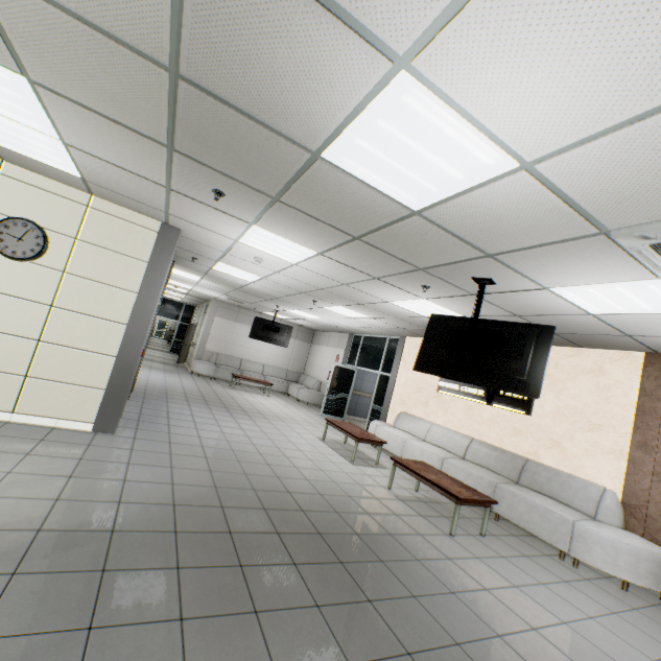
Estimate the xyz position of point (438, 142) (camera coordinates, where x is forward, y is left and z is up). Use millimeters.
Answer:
(2038, -659, 1152)

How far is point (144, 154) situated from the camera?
3184 mm

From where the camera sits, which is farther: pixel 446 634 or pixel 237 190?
pixel 237 190

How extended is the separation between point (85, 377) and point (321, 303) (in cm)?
517

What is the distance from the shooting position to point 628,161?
1803 mm

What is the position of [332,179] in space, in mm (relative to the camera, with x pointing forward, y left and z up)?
(2748, -18, 1249)

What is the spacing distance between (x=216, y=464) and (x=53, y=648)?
3151 millimetres

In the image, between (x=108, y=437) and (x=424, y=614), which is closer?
(x=424, y=614)

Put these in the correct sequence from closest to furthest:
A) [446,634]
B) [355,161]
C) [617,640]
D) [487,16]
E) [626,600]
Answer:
[487,16] → [355,161] → [446,634] → [617,640] → [626,600]

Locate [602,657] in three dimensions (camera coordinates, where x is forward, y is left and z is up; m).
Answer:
(2.88, -2.34, -2.81)

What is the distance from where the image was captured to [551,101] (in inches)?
62.4

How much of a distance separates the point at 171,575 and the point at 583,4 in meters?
3.89

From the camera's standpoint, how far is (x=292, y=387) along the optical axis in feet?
48.5

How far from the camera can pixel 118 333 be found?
5024mm

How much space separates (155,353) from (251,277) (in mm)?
13448

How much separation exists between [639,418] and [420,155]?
5610 mm

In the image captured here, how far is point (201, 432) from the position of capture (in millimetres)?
6221

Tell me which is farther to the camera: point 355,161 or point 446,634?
point 446,634

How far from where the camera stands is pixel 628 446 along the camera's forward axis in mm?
5119

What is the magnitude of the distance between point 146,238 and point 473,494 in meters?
6.25

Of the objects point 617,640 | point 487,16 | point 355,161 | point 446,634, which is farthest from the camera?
point 617,640

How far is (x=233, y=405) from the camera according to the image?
31.5 feet

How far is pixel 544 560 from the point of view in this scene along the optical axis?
181 inches
